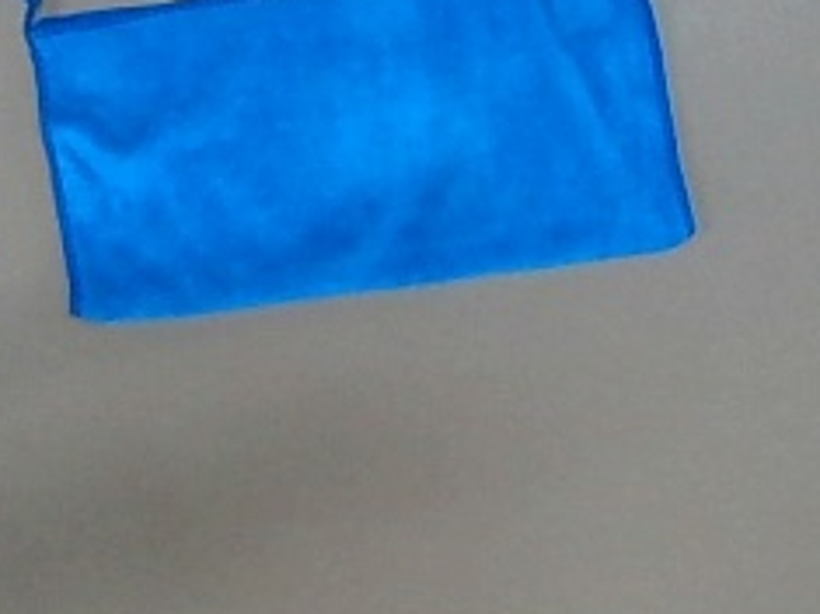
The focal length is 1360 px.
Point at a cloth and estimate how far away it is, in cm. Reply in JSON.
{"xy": [441, 116], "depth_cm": 63.0}
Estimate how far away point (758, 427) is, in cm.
64.4
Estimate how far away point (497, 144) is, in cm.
63.1
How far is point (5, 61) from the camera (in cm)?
63.3
